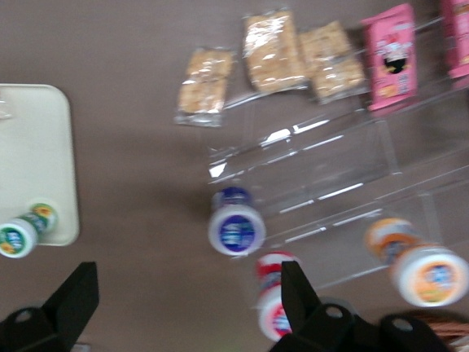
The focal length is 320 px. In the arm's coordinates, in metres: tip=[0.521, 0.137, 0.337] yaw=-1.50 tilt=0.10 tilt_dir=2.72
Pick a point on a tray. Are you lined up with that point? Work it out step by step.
Tray: pixel (30, 148)
Going straight down, the gripper lands at: (217, 143)
Gap right in the picture ≈ -0.299 m
Gap up in the picture ≈ -0.005 m
Picture right, in the arm's axes = (cos(yaw), sin(yaw)) = (cos(-1.50), sin(-1.50)) = (0.071, -0.997)
Picture up, in the arm's axes = (-sin(yaw), cos(yaw)) = (0.997, 0.071)
Move = gap right · picture right + gap up · picture up = -0.299 · (0.071, -0.997) + (-0.005) · (0.997, 0.071) = (-0.026, 0.298) m
New position = tip + move = (0.521, 0.137) + (-0.026, 0.298) = (0.495, 0.435) m
Length of the move = √((-0.026)² + 0.298²) = 0.299 m
Lined up (within 0.02 m)? 0.299 ≥ 0.02, so no
